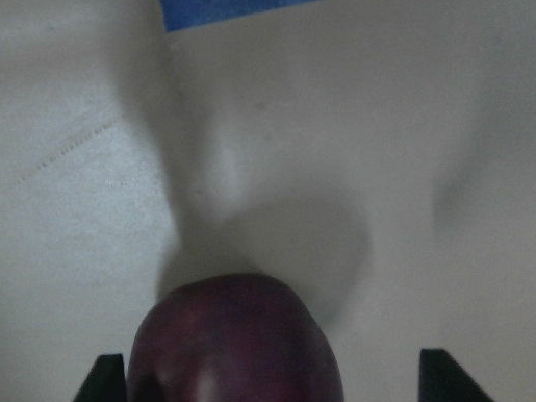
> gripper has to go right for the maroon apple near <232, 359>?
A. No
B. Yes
A
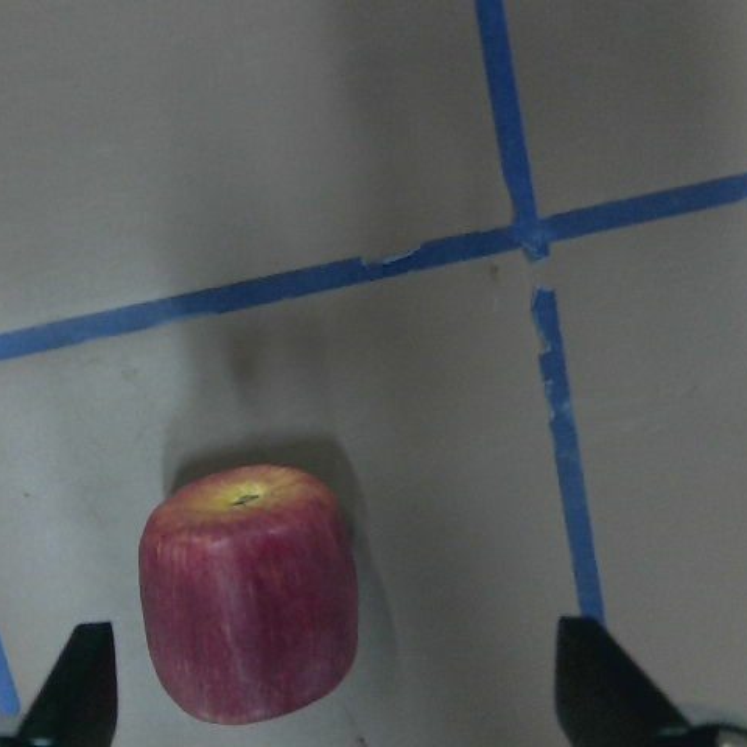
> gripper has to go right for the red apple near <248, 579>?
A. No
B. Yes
A
